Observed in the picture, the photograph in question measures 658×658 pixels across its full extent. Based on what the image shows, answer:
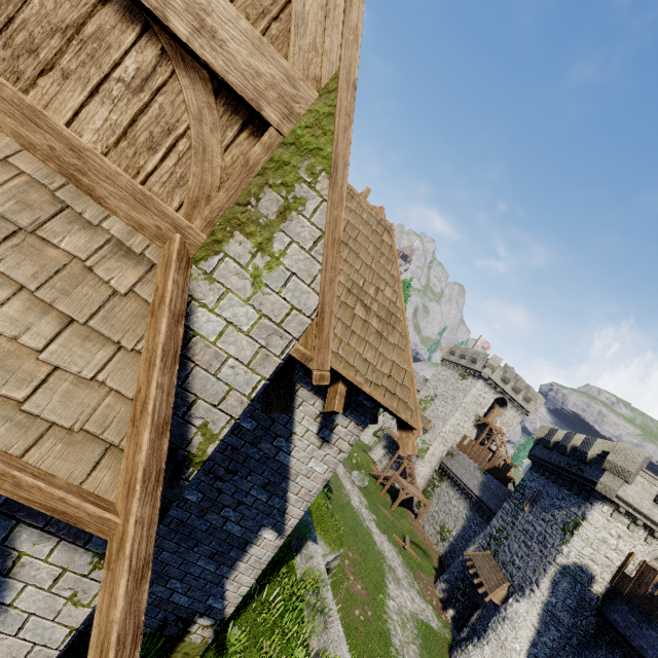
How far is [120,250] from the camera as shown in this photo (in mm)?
2035

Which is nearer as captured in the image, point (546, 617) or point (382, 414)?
point (546, 617)

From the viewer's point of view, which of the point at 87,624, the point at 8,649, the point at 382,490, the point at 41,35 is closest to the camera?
the point at 41,35

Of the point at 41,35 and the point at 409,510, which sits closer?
the point at 41,35

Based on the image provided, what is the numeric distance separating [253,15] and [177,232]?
5.05ft

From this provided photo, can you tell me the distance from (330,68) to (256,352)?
2059mm

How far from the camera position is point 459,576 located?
27484 mm

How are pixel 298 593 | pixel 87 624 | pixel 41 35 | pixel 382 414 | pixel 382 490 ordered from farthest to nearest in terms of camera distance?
pixel 382 414 → pixel 382 490 → pixel 298 593 → pixel 87 624 → pixel 41 35

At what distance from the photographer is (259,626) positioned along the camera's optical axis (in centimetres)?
761

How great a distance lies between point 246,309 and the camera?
2352mm

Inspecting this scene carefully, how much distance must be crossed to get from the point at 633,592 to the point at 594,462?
267 inches

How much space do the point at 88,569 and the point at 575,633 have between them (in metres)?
27.7

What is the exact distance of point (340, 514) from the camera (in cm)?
2880

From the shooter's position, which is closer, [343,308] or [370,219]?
[343,308]

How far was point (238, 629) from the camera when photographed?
6.85 meters

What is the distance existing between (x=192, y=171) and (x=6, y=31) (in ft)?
3.91

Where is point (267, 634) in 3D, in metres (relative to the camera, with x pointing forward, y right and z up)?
(7.57, -1.41, -7.03)

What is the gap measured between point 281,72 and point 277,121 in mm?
312

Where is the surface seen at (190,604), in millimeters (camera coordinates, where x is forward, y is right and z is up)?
(5766, -2423, -4820)

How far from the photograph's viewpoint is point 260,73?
2172 millimetres

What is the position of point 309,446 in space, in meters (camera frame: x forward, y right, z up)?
(5.91, -0.34, -2.12)

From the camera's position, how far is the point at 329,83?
2.28 metres

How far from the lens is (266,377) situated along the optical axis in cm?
246
